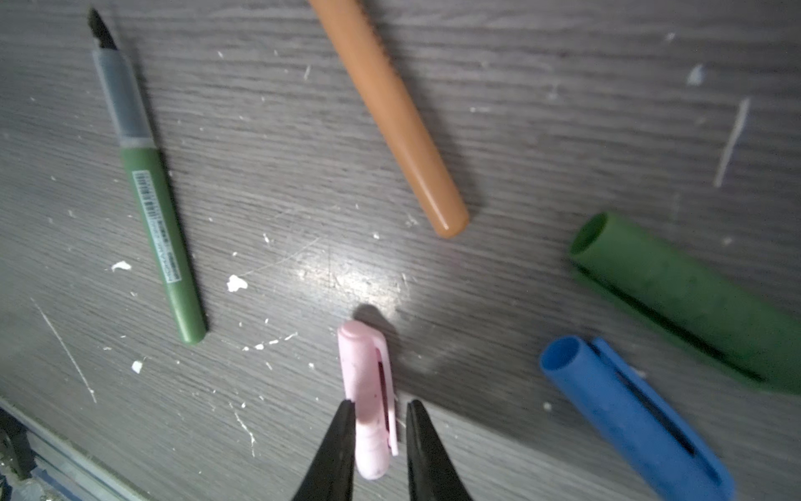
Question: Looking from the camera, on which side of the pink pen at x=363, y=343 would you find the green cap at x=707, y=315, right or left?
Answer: right

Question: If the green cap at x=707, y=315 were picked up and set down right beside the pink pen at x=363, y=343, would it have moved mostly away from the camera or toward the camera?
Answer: away from the camera

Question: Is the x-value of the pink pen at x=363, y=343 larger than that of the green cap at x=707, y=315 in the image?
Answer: no

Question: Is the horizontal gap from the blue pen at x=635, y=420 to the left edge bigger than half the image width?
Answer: yes

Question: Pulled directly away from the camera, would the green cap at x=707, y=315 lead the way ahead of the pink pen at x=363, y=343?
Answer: no

